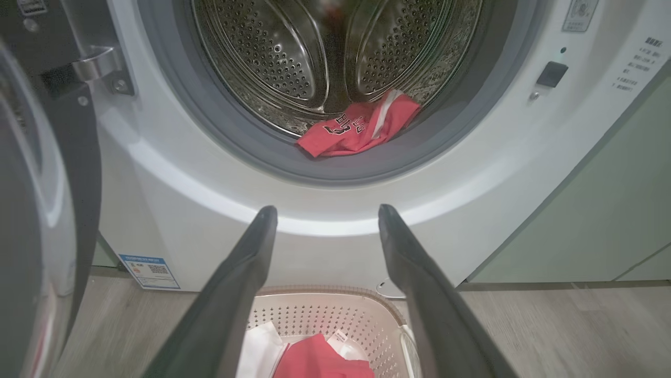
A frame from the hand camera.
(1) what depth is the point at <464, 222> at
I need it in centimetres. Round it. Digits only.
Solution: 38
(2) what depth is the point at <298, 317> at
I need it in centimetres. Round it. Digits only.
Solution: 46
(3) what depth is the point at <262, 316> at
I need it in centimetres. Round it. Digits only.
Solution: 44
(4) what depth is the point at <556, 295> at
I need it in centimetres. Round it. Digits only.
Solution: 69
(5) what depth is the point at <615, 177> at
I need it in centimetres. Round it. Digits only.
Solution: 36
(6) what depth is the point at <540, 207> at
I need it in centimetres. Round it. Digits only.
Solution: 40
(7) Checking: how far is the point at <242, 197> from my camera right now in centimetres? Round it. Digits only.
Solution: 35
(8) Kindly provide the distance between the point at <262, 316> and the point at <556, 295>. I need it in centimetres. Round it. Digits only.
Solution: 78
